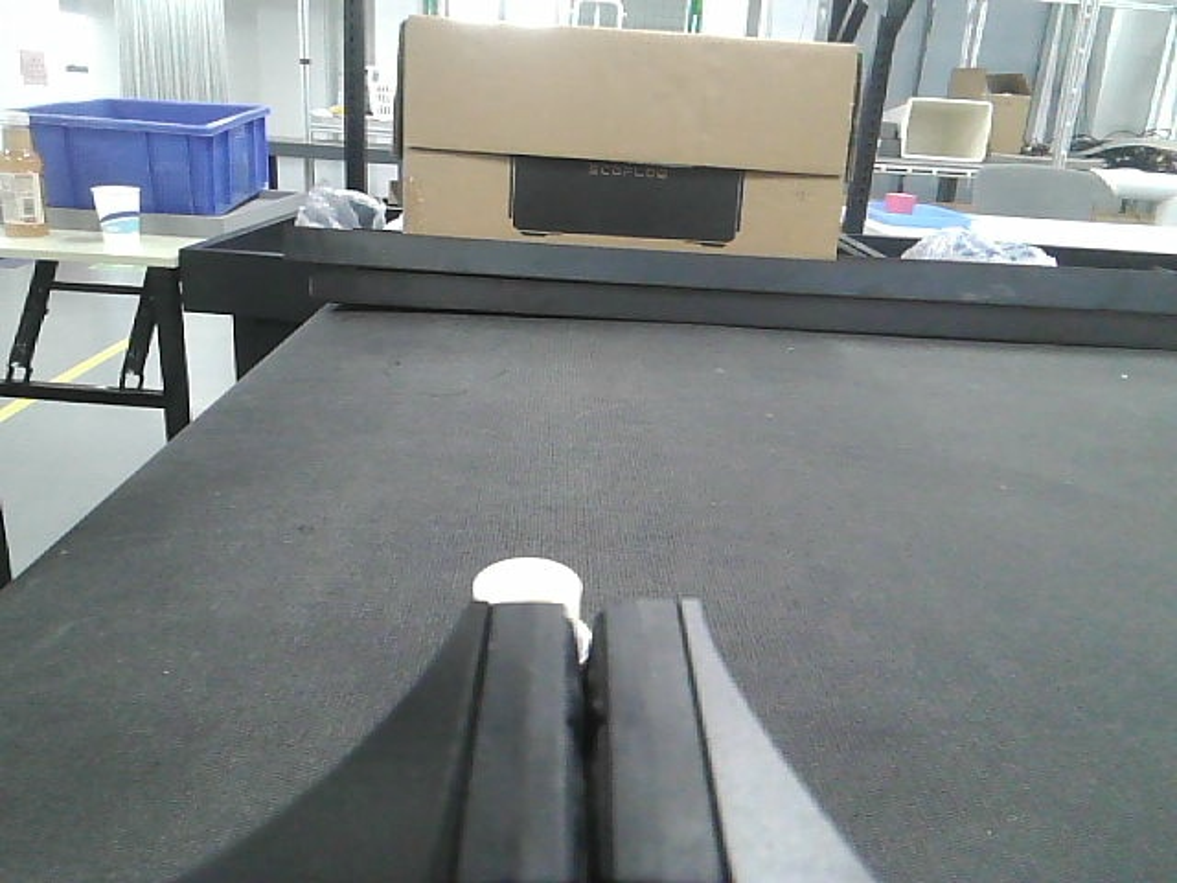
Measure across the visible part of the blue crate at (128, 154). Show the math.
True size ≈ 37.1 cm
Opposite edges: (39, 151), (267, 161)
Size in the image = √((267 - 39)² + (161 - 151)²) = 228 px
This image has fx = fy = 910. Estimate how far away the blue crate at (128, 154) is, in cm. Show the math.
Distance = focal length · true size / size in the image = 910 · 37.1 / 228 = 148.1 cm
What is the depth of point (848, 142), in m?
0.94
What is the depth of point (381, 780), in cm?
7.4
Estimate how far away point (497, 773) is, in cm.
7.6
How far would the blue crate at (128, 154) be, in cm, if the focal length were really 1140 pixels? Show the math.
Distance = focal length · true size / size in the image = 1140 · 37.1 / 228 = 185.5 cm
